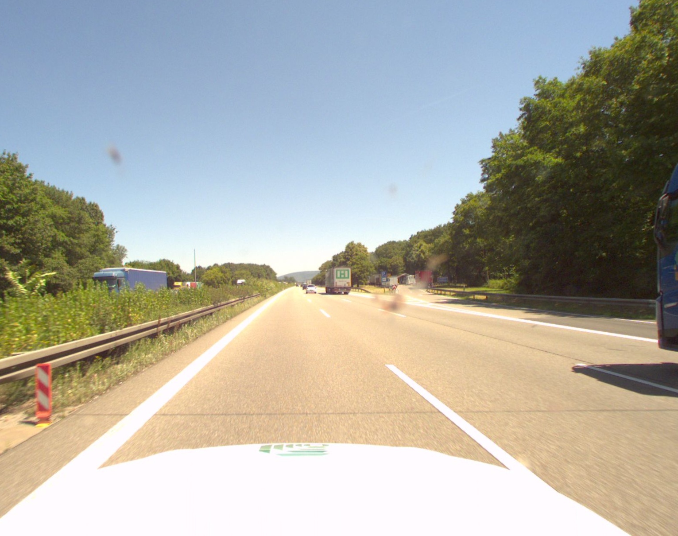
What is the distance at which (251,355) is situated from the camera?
8998 millimetres

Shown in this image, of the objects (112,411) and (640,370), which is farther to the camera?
(640,370)

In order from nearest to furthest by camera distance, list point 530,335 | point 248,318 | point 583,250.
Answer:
point 530,335
point 248,318
point 583,250

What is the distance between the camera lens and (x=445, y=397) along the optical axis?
19.2 feet

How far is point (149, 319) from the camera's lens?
1006 centimetres

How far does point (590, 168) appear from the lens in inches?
1138

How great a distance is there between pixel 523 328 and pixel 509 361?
22.3ft

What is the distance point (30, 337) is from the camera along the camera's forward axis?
5.91 m

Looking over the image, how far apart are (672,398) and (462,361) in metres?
3.24

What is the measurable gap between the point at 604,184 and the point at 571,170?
6212 millimetres

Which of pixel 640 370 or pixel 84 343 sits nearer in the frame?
pixel 84 343

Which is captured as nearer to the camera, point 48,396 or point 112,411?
point 48,396

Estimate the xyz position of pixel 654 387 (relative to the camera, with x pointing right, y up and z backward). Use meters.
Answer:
(4.42, -1.70, -6.67)

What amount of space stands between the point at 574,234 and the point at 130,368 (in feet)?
121

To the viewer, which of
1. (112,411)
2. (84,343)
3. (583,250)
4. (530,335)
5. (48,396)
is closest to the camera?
(48,396)

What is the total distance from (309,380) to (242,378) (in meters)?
1.08

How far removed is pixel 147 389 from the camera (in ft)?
19.5

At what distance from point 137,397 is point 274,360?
3.26 metres

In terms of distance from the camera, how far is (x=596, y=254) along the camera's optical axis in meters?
32.7

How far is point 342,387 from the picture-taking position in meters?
6.29

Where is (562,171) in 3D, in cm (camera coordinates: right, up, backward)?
(1407, 610, -2985)

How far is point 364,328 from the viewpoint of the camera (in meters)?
14.6

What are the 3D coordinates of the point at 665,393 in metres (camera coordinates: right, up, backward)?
(4.35, -1.69, -6.37)
